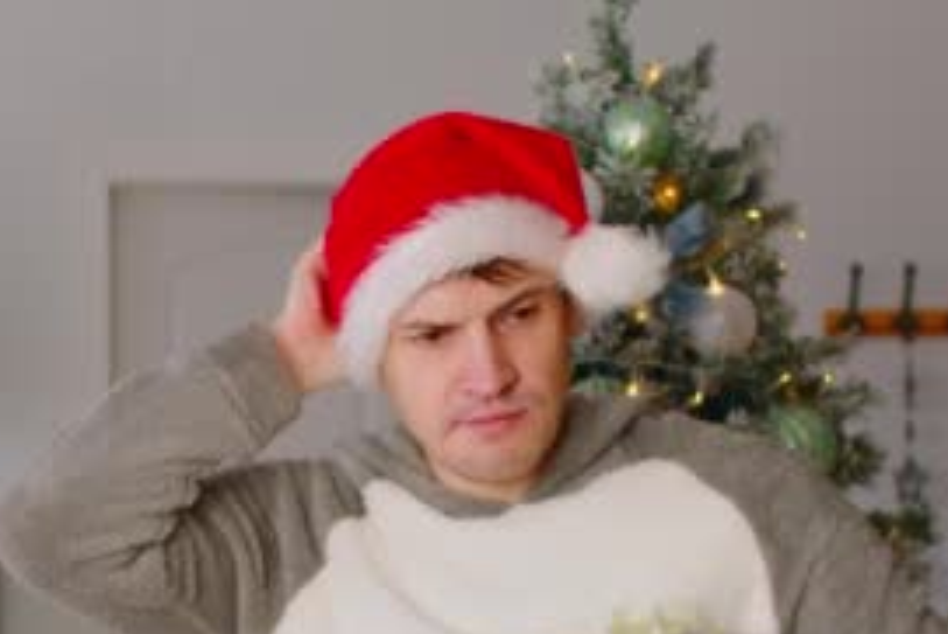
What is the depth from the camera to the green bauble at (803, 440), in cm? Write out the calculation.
Edge pixels: (770, 409), (838, 452)
Actual size across the line of sight ≈ 9.7 cm
Size in the image = √((838 - 770)² + (452 - 409)²) = 80 px
Focal length ≈ 2350 px
Distance = focal length · actual size / size in the image = 2350 · 9.7 / 80 = 284.9 cm
